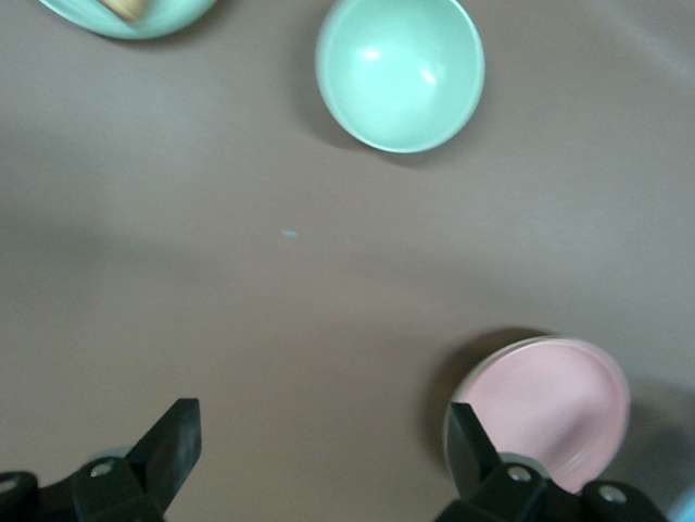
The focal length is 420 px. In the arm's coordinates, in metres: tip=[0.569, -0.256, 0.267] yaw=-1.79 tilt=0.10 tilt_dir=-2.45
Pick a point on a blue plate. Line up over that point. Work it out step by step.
Blue plate: pixel (165, 16)
Spot straight below the gripper: (319, 288)
Offset right in the picture ≈ -0.127 m
Offset up in the picture ≈ 0.247 m
Picture right, in the arm's axes = (cos(yaw), sin(yaw)) = (cos(-1.79), sin(-1.79)) = (-0.217, -0.976)
Picture up, in the arm's axes = (-sin(yaw), cos(yaw)) = (0.976, -0.217)
Move = offset right * picture right + offset up * picture up = -0.127 * (-0.217, -0.976) + 0.247 * (0.976, -0.217) = (0.269, 0.070) m
Target = tip + move = (0.569, -0.256) + (0.269, 0.070) = (0.838, -0.186) m
Length of the move = sqrt(0.269^2 + 0.070^2) = 0.278 m
Already lined up (within 0.02 m)? 0.278 >= 0.02, so no
